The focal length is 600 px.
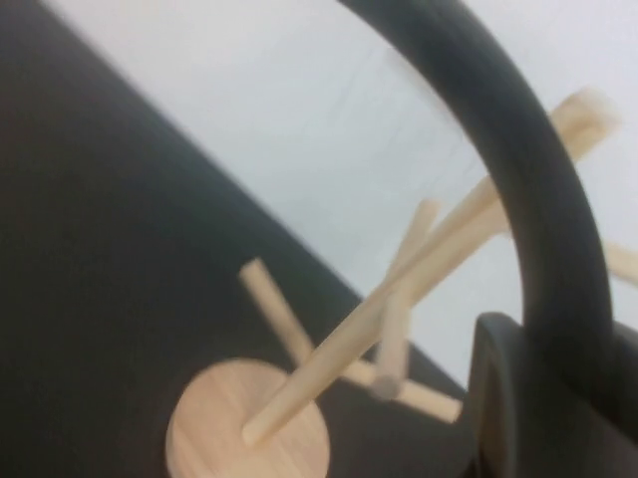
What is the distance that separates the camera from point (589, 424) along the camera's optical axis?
7.3cm

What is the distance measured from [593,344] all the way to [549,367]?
1.4 cm

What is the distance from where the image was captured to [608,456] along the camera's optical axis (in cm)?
6.4

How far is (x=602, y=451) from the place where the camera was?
6.6cm

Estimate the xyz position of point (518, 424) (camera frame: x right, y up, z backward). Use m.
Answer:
(0.025, -0.022, -0.074)

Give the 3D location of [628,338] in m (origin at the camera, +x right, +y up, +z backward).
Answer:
(0.053, -0.015, -0.101)

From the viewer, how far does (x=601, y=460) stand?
0.06 m

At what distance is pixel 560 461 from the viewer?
0.06m

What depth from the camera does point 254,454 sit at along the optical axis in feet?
1.26

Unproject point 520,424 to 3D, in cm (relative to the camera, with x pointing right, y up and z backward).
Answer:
(2.5, -2.2, -7.3)

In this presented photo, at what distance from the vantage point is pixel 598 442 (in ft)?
0.22

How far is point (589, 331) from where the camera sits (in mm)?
95

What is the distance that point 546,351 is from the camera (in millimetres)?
95
